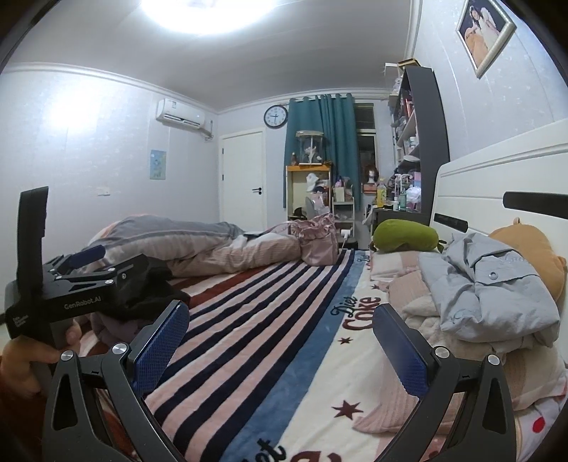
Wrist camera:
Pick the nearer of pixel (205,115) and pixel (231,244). pixel (231,244)
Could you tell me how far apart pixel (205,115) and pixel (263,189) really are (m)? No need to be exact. 1.7 meters
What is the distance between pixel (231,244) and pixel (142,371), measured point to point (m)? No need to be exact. 1.1 meters
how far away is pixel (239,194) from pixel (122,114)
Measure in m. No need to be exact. 2.4 meters
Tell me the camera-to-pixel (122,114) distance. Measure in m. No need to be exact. 1.8 meters
